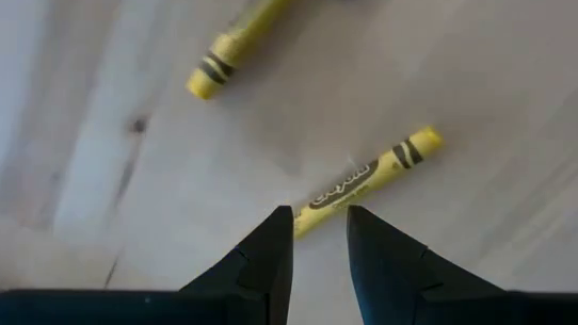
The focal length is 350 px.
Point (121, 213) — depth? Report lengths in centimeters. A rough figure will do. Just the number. 13
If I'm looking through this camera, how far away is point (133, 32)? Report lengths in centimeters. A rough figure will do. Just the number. 11
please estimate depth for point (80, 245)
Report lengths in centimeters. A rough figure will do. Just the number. 14
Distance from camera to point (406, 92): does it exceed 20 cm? nope
